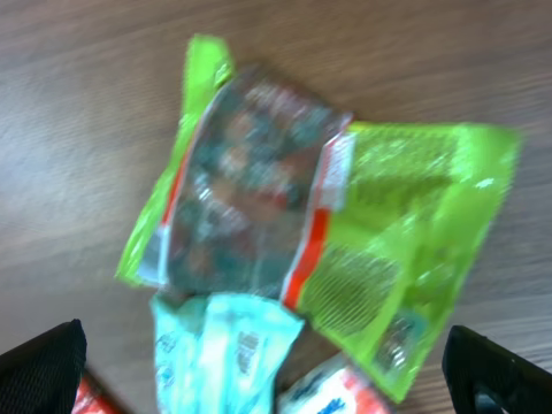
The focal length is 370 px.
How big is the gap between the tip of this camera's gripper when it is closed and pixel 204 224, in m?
0.10

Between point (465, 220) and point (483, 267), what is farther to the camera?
point (483, 267)

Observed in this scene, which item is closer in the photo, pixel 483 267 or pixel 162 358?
pixel 162 358

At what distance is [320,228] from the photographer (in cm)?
17.7

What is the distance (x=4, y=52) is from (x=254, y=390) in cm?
24.2

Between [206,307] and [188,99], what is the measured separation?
0.11 meters

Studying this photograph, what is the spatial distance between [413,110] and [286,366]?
0.17m

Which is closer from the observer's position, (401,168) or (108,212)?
(401,168)

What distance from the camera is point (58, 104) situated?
216mm

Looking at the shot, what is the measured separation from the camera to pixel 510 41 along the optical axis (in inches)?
8.21

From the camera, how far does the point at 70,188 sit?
221 millimetres

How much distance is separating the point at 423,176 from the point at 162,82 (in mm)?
152

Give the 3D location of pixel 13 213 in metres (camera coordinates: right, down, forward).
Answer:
(-0.162, 0.004, 0.223)

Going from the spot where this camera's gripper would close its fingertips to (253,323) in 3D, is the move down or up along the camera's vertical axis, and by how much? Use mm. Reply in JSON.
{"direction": "down", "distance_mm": 27}

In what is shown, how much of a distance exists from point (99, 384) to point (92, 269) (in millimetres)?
76

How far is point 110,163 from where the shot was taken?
219mm

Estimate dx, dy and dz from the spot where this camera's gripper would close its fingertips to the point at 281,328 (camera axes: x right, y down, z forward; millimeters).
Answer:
(6, 30, 103)

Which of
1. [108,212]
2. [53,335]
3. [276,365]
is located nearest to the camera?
[53,335]

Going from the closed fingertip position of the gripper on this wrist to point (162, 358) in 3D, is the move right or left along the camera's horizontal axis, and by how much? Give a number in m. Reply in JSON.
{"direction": "left", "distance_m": 0.058}

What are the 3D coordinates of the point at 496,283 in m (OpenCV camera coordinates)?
(0.130, 0.045, 0.224)

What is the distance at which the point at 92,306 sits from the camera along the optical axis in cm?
22.9

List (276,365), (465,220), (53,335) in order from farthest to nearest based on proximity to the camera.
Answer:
(276,365) > (465,220) > (53,335)

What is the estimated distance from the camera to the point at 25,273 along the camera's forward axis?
227 millimetres

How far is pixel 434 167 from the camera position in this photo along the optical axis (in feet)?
0.60

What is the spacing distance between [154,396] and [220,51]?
21.0 cm

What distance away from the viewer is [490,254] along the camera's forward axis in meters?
0.22

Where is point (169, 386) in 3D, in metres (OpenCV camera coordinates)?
(-0.057, 0.096, 0.196)
